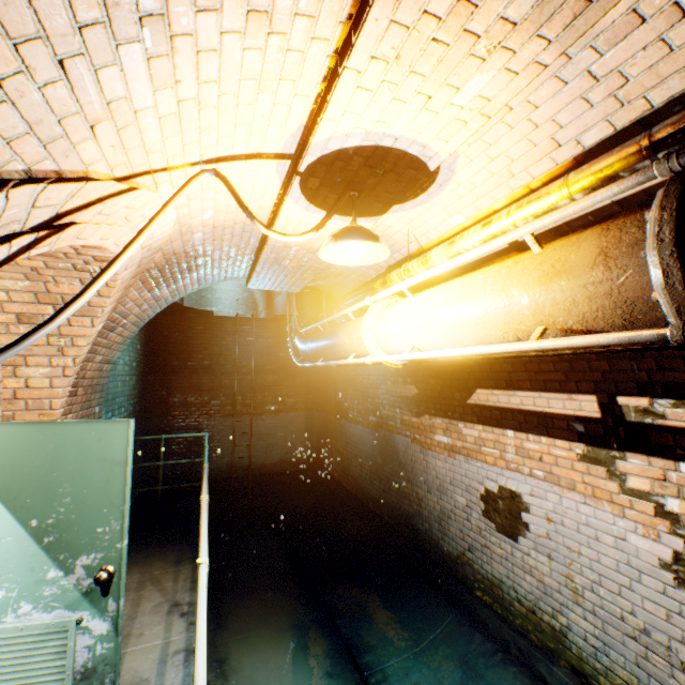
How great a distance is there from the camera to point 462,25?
128cm

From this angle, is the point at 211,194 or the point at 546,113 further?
the point at 211,194

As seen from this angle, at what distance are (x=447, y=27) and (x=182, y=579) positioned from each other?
5.41 metres

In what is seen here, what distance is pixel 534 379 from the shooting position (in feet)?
11.1

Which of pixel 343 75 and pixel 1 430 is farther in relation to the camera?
pixel 1 430

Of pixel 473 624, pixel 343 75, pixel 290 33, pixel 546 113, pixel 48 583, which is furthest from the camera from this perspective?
pixel 473 624

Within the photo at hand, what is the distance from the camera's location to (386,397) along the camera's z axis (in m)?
6.48

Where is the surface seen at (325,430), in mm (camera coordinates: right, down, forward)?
(-467, 2485, 9641)

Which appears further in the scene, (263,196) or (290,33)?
(263,196)

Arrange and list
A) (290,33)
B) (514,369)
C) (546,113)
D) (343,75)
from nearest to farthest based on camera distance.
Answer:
(290,33) < (343,75) < (546,113) < (514,369)

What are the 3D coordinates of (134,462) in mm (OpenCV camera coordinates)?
(-4378, 2532, 7203)

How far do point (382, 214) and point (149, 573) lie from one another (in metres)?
4.94

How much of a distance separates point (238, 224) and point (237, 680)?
4.94 meters

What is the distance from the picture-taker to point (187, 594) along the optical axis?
150 inches

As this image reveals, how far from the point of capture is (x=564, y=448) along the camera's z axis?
3201 mm

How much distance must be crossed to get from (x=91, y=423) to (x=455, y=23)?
2.97 m

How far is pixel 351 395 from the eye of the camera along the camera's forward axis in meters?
8.14

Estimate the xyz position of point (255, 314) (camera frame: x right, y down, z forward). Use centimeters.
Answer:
(-621, -202, 2439)

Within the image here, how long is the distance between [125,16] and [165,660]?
14.0ft

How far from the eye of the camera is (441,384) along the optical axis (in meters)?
4.80

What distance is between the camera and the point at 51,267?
7.50 feet

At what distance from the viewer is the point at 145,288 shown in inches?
136

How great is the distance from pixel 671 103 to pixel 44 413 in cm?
437
